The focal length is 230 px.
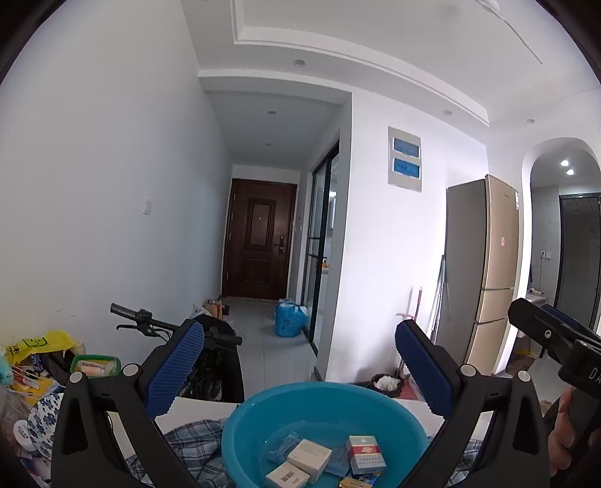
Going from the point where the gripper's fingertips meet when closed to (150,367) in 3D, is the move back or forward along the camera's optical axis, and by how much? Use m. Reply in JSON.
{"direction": "back", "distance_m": 0.063}

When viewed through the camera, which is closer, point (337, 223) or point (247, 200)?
point (337, 223)

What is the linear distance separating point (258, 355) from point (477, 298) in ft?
6.692

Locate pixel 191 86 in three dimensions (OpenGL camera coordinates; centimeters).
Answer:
(-82.9, 126.6, -126.7)

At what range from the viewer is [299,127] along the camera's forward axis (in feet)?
7.853

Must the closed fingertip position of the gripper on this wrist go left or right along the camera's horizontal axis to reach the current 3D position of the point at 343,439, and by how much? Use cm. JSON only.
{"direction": "right", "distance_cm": 9.0}

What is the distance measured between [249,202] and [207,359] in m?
3.420

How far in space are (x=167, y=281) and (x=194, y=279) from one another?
77.9 centimetres

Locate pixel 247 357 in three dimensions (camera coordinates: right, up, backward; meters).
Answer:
(-0.514, -1.025, -2.063)

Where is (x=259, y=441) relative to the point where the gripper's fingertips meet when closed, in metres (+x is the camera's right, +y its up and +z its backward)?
(-0.076, -0.318, -0.190)

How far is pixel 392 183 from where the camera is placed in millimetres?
1592

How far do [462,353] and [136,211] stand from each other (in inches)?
93.29

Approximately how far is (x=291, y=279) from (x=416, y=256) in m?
2.527

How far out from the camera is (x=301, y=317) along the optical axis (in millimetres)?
2760

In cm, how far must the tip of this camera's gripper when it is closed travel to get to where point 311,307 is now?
270.6

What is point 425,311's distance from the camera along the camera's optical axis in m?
1.706

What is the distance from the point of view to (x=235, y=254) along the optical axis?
4128 mm

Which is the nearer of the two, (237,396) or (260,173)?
(237,396)

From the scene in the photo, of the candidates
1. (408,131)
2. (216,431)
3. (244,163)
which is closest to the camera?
(216,431)

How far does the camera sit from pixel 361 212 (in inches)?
61.86

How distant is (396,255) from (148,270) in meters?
1.722

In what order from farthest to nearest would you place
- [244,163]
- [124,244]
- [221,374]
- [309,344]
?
[244,163], [309,344], [221,374], [124,244]

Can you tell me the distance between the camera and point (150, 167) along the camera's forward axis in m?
1.055

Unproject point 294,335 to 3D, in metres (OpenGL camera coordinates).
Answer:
(-0.068, -1.016, -2.756)

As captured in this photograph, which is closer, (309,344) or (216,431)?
(216,431)

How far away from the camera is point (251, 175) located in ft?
13.449

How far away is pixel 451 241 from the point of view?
163.4cm
